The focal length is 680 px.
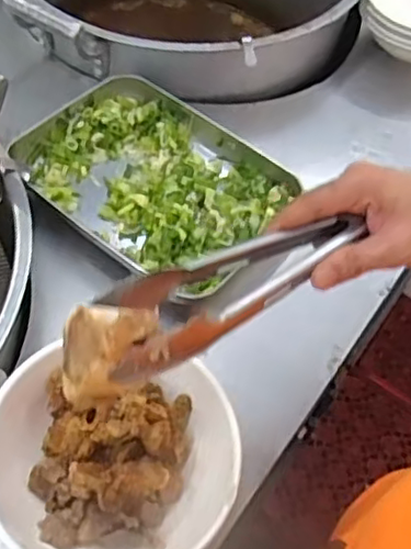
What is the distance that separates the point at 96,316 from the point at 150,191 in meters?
0.31

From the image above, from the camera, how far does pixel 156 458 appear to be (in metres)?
0.51

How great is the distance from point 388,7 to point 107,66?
338mm

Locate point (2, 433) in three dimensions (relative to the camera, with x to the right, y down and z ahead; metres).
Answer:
(-0.150, 0.116, 0.503)

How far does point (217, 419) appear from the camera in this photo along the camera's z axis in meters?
0.54

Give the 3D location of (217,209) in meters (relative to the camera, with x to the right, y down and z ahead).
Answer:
(0.012, -0.066, 0.672)

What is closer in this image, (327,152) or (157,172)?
(157,172)

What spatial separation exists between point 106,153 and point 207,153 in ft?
0.35

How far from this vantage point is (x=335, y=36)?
79.2 cm

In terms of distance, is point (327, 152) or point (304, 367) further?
point (327, 152)

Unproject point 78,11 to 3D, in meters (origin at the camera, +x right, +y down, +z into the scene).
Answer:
(-0.217, -0.448, 1.114)

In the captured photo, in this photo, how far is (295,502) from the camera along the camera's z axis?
1.41 m

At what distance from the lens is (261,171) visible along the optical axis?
693 millimetres

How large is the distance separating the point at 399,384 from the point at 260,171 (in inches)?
40.10

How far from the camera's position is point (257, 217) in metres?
0.65

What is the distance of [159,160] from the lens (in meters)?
0.70

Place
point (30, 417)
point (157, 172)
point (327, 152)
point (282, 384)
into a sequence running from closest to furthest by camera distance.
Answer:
1. point (30, 417)
2. point (282, 384)
3. point (157, 172)
4. point (327, 152)

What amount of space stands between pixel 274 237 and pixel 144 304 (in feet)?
0.32

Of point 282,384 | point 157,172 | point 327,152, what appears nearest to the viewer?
point 282,384

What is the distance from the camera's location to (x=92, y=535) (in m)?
0.49

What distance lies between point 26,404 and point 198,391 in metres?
0.13

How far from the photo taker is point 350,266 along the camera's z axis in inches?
17.54
